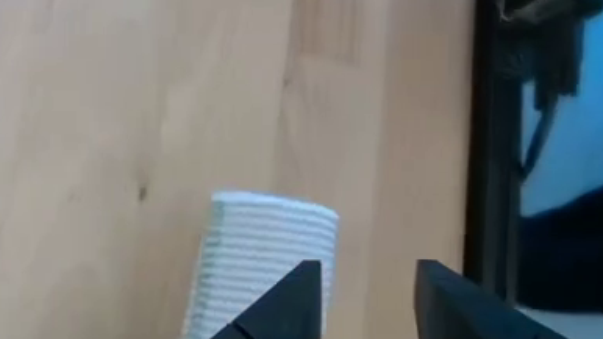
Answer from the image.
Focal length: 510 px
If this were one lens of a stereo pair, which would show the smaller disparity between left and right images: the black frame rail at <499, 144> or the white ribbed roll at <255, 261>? the black frame rail
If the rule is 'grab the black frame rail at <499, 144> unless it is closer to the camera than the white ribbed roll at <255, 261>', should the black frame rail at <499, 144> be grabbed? yes
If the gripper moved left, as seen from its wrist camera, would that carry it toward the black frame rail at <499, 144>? no
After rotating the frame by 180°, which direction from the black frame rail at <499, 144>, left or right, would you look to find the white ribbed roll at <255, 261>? right
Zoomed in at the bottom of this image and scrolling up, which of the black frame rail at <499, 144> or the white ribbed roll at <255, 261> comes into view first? the white ribbed roll
